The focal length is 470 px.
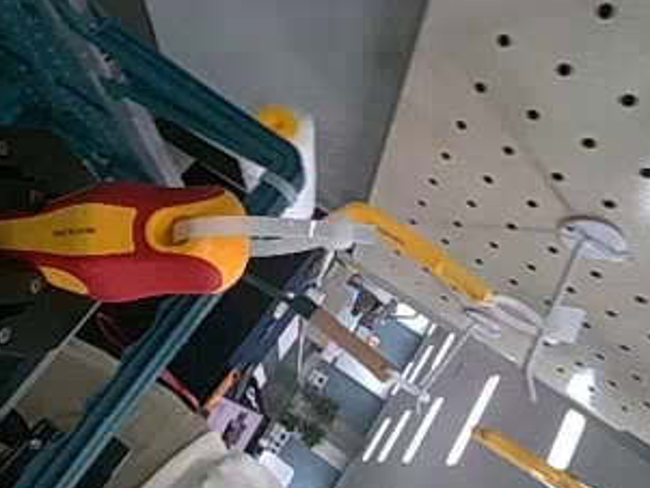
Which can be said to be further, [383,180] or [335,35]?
[383,180]

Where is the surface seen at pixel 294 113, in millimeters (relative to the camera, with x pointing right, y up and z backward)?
(-16, 67, -238)

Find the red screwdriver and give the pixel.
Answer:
(93, 238)

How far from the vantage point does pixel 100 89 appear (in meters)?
0.23

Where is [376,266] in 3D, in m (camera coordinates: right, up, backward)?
(0.051, -0.023, -0.471)

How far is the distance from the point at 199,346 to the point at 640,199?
4.507 ft

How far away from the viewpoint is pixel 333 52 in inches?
12.59

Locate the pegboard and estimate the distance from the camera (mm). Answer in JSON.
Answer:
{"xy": [601, 158], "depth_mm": 231}

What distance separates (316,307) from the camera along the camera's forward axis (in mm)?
425

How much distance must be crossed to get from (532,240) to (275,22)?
229 millimetres

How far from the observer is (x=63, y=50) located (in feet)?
0.73

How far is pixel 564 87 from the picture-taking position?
8.40 inches

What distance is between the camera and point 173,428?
0.38 meters

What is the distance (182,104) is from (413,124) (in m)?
0.14

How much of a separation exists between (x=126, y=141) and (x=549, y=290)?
0.30 meters

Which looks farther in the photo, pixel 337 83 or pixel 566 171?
pixel 337 83

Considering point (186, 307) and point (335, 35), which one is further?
point (335, 35)

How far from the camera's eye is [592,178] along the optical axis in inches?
9.53

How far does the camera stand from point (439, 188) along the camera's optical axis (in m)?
0.32
